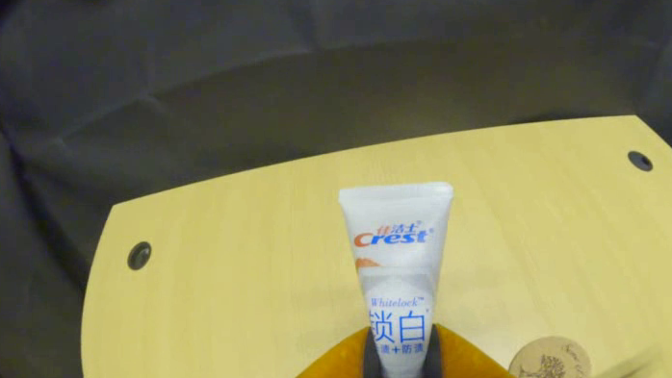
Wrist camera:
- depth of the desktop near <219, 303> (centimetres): 35
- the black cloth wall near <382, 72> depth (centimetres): 43
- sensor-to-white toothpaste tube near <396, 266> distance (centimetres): 12
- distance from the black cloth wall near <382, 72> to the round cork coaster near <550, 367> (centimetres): 48
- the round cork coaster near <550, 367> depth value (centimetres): 20
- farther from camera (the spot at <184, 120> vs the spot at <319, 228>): spot at <184, 120>
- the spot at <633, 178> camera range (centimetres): 33
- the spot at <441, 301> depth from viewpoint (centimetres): 30
